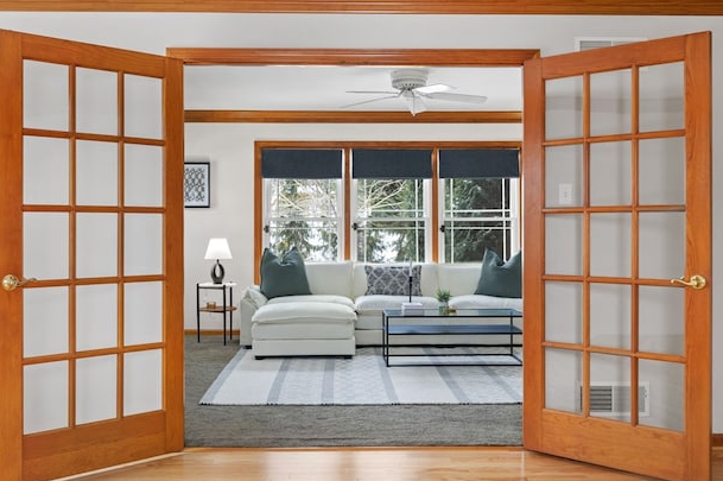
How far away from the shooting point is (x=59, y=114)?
3.18 m

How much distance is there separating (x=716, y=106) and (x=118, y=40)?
3.25 metres

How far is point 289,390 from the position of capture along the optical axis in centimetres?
496

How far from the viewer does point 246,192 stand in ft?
25.4

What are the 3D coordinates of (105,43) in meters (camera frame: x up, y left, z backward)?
(1.06, 1.38, -3.60)

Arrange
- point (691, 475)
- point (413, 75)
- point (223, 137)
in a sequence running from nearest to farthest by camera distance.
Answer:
point (691, 475)
point (413, 75)
point (223, 137)

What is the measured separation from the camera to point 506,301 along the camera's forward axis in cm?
691

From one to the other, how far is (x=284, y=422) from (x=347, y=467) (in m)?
0.88

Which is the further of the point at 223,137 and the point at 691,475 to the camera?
the point at 223,137

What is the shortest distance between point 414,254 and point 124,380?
5.05m

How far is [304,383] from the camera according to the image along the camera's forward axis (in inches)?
205

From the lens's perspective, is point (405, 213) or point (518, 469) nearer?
point (518, 469)

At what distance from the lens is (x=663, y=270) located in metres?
3.26

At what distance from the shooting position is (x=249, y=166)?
7746 millimetres

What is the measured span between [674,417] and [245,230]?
5.46 metres

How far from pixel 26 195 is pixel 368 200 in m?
5.17

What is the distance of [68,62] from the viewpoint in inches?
123

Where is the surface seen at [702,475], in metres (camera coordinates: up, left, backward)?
(-1.06, -1.54, -3.04)

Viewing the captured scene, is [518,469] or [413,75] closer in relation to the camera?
[518,469]

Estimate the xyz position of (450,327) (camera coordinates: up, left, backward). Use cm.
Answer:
(-78, -80, -603)

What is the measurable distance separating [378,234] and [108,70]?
4999 mm

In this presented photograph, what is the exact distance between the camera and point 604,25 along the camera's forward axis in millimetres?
3641

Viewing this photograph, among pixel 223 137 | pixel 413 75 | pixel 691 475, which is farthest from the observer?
pixel 223 137
